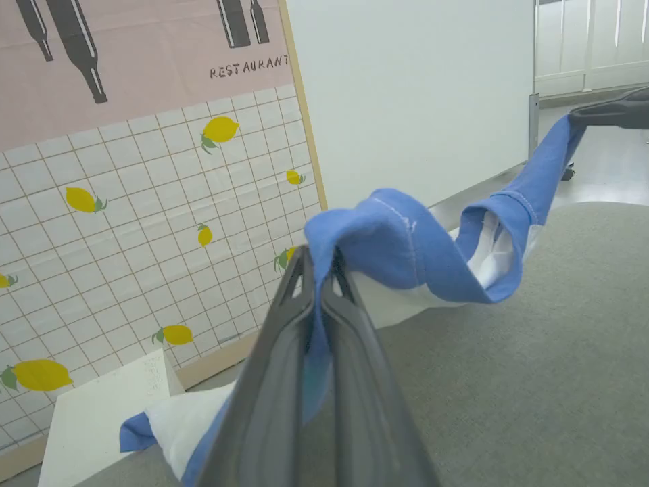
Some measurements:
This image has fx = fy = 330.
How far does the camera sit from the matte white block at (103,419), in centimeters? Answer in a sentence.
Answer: The z-distance from the camera to the matte white block at (103,419) is 57.0 cm.
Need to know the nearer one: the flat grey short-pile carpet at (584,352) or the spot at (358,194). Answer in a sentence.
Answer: Between the spot at (358,194) and the flat grey short-pile carpet at (584,352), the nearer to the camera turns out to be the flat grey short-pile carpet at (584,352).
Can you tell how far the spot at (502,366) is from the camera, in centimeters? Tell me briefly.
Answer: The spot at (502,366) is at a depth of 27.3 cm.
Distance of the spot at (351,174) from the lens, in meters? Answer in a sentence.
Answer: Relative to the camera, the spot at (351,174) sits at a depth of 1.041 m.
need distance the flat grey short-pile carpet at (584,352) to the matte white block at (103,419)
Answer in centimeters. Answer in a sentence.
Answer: The actual distance between the flat grey short-pile carpet at (584,352) and the matte white block at (103,419) is close to 71.6 cm.
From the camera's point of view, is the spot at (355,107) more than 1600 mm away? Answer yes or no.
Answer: No.
